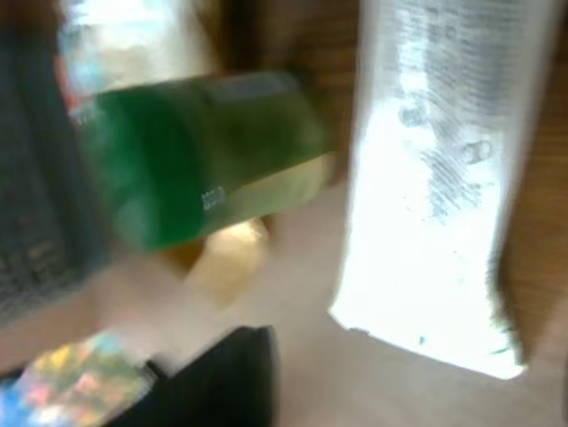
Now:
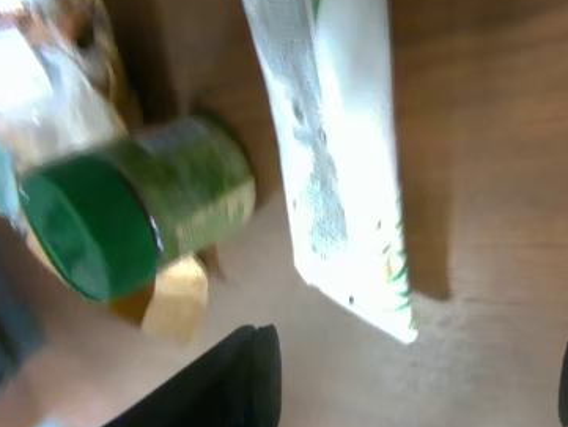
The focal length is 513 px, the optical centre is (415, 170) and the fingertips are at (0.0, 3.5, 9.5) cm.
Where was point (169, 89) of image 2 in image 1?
[261, 36]
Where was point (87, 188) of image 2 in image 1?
[150, 125]
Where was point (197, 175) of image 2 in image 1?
[264, 137]
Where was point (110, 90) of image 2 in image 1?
[213, 24]
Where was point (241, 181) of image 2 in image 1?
[312, 154]
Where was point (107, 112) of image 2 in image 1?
[200, 48]
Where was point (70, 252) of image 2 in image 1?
[124, 189]
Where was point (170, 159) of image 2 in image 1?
[238, 113]
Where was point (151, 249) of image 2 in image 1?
[200, 207]
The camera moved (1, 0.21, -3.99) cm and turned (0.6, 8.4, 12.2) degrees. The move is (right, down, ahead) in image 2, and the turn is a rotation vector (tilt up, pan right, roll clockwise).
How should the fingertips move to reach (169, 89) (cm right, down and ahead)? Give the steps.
Match in image 1: (261, 36)
Lens distortion: small
Corrected for the turn = (261, 36) rotated by (-0.6, -8.4, -12.2) degrees = (149, 80)
Shift in x = 149 − 169 = -20 px
Pixels from centre = 149 − 415 = -266 px
Depth = (focal length × move right − pixels from centre × move ahead) / shift = (513 × 1 − (-266) × (-3.99)) / (-20) = (513 − 1061.34) / (-20) = -548.34 / (-20) = 27.4 cm
Right of the camera ≈ -13.3 cm
Down from the camera ≈ -4.4 cm
From the fingertips = (right, down, depth) − fingertips = (-13.3, -4.4, 27.4) − (0.0, 3.5, 9.5) = (-13.3, -7.9, 17.9) cm
Is that point where the fingertips would close? no
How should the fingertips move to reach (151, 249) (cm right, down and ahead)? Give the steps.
Match in image 1: (200, 207)
Lens distortion: small
Corrected for the turn = (200, 207) rotated by (-0.6, -8.4, -12.2) degrees = (120, 272)
Shift in x = 120 − 151 = -31 px
Pixels from centre = 120 − 415 = -295 px
Depth = (focal length × move right − pixels from centre × move ahead) / shift = (513 × 1 − (-295) × (-3.99)) / (-31) = (513 − 1177.05) / (-31) = -664.05 / (-31) = 21.4 cm
Right of the camera ≈ -11.1 cm
Down from the camera ≈ 3.4 cm
From the fingertips = (right, down, depth) − fingertips = (-11.1, 3.4, 21.4) − (0.0, 3.5, 9.5) = (-11.1, -0.1, 11.9) cm
Is that point where the fingertips would close? no
